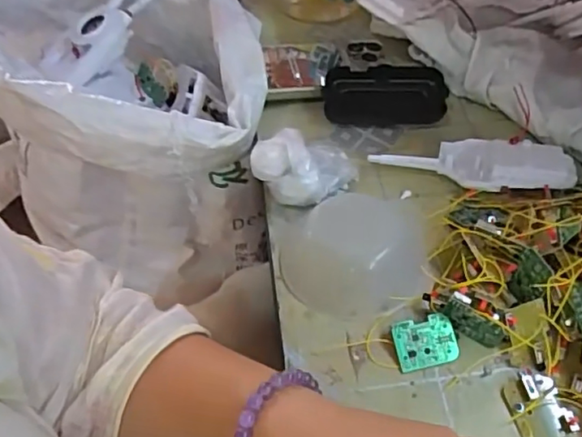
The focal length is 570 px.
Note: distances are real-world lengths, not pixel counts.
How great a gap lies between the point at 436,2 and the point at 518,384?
14.49 inches

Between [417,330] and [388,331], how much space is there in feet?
0.066

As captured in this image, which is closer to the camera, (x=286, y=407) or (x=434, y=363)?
(x=286, y=407)

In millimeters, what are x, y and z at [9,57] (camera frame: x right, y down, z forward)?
(-243, -138, 533)

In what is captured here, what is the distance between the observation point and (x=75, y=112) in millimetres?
479

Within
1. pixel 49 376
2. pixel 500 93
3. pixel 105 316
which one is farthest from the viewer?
pixel 500 93

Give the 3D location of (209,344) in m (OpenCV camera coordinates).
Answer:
(-0.050, 0.078, 0.345)

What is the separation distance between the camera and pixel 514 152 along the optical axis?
18.39 inches

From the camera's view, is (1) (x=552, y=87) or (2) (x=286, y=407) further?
(1) (x=552, y=87)

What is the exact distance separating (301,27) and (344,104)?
16.2 centimetres

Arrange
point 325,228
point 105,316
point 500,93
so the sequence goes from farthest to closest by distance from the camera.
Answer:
point 500,93 → point 325,228 → point 105,316

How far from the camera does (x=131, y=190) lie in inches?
23.16

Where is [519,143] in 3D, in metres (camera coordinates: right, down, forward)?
(0.194, -0.063, 0.473)

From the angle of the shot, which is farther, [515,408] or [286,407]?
[515,408]

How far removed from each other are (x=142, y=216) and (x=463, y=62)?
35.8cm

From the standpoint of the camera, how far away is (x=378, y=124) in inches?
21.16

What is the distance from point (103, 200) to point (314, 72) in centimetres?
28.1

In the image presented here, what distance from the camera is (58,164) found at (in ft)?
1.892

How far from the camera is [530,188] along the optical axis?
44.6 centimetres

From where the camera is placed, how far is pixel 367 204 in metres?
0.427

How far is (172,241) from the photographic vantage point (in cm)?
62.8

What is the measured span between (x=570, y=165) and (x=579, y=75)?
0.157 meters

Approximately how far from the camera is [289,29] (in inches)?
26.07
